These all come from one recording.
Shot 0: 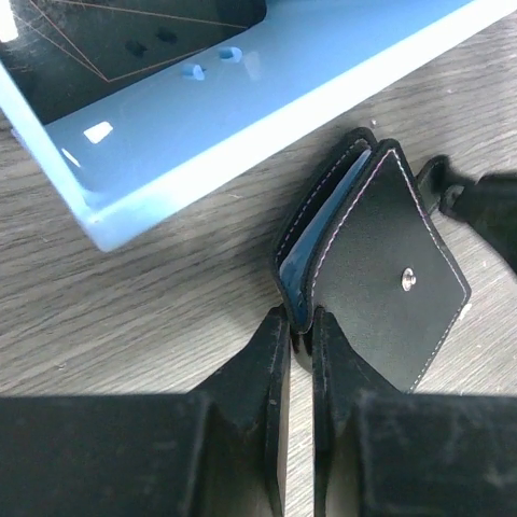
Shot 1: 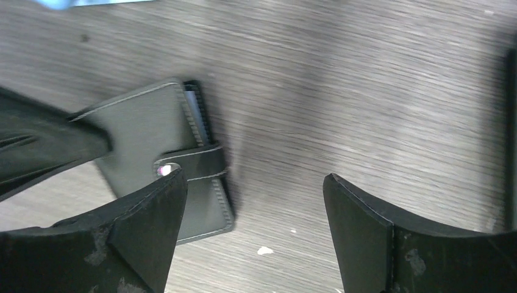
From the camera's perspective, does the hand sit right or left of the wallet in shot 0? Left.
